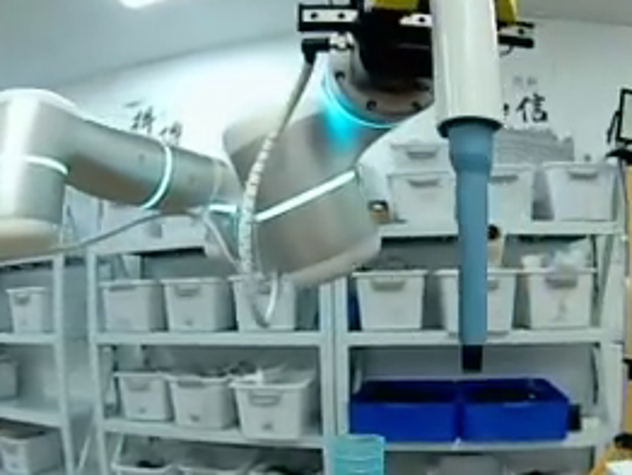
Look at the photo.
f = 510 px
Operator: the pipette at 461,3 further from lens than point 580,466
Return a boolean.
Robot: false
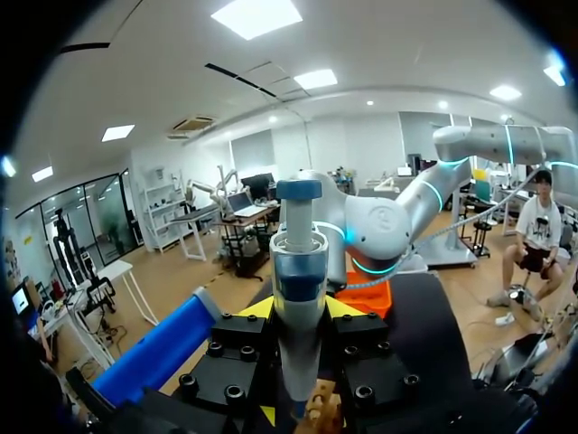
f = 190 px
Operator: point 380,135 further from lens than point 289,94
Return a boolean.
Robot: true
